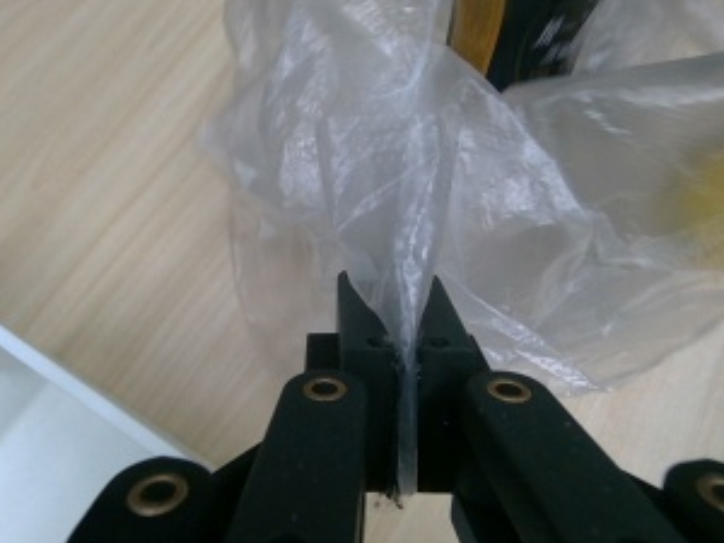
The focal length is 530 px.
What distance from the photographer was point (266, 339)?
0.226 meters

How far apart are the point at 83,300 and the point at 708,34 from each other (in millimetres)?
327

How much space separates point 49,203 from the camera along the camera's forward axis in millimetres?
256

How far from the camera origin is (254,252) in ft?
0.784

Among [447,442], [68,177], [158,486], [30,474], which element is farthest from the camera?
[68,177]

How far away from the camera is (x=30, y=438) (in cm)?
21.5

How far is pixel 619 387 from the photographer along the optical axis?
0.214m

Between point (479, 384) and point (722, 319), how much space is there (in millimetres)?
197

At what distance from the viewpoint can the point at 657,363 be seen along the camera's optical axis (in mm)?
218

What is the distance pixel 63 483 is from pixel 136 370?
0.172 feet

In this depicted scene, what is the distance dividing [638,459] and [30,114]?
0.336 meters

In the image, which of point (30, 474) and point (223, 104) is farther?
point (223, 104)

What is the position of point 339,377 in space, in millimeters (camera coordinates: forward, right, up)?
(75, -3, -15)

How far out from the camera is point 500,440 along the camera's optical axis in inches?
2.48

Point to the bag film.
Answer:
(404, 261)

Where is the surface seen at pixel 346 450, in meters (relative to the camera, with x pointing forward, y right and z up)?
(0.061, -0.002, -0.021)

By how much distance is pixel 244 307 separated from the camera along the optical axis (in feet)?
0.761

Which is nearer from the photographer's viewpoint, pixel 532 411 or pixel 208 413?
pixel 532 411
